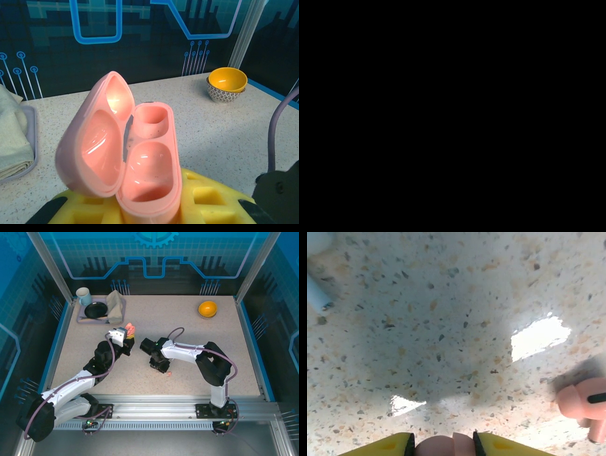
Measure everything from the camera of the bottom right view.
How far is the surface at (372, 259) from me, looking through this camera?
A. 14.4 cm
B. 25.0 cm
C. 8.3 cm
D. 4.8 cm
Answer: C. 8.3 cm
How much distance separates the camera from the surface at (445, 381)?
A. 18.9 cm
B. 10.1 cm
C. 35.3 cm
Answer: B. 10.1 cm
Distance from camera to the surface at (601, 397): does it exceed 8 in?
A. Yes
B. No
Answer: B. No
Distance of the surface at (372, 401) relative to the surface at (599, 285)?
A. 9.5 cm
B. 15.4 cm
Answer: A. 9.5 cm
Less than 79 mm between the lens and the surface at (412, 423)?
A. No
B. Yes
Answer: A. No
